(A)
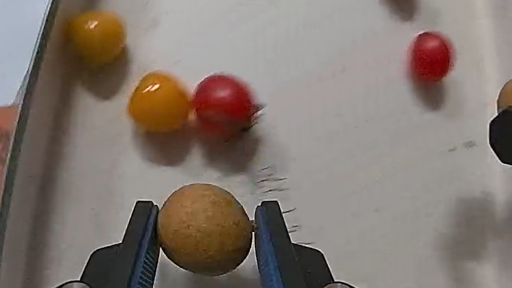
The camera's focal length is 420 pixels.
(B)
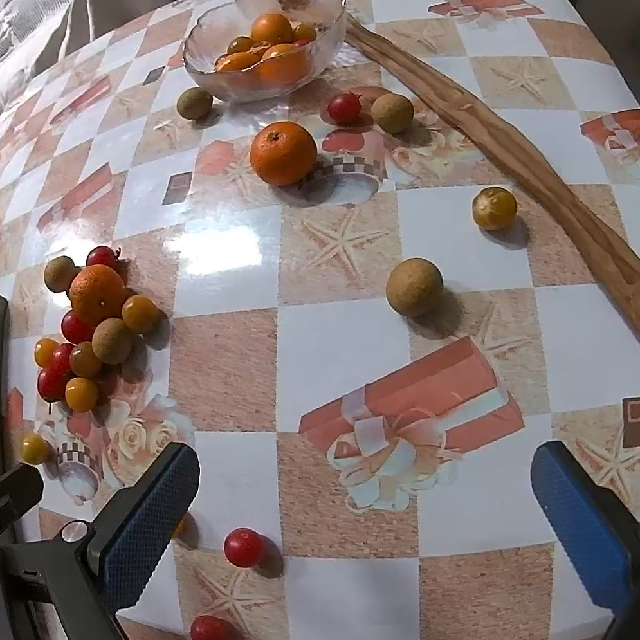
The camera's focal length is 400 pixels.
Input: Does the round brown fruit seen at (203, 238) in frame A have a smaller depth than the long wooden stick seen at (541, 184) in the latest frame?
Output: Yes.
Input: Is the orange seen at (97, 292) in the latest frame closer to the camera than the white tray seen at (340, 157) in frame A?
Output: No.
